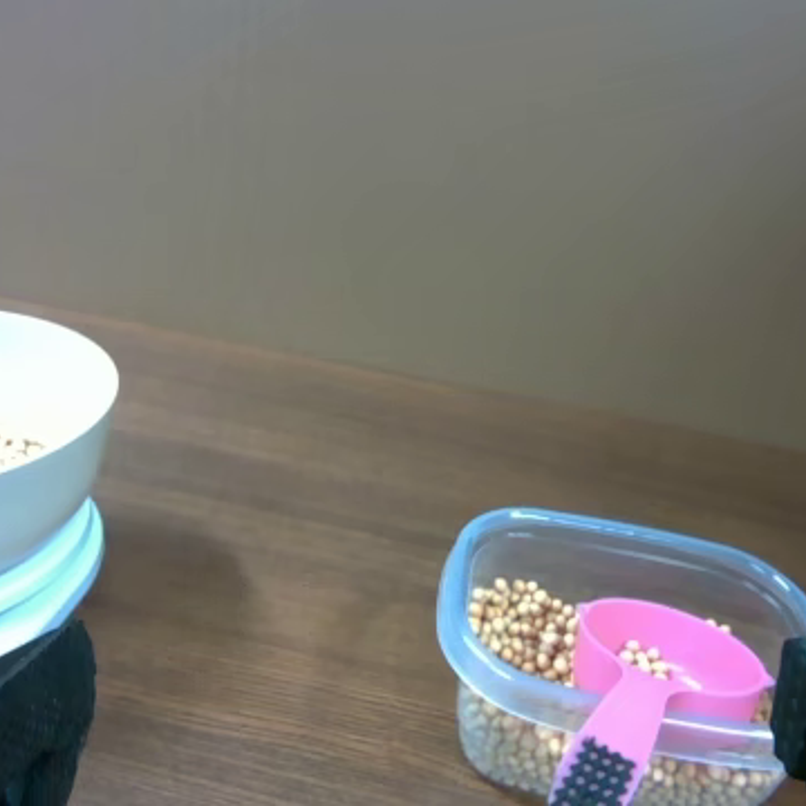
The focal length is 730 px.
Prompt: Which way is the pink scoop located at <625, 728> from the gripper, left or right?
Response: right

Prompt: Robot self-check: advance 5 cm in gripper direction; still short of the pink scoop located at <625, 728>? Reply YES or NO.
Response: YES

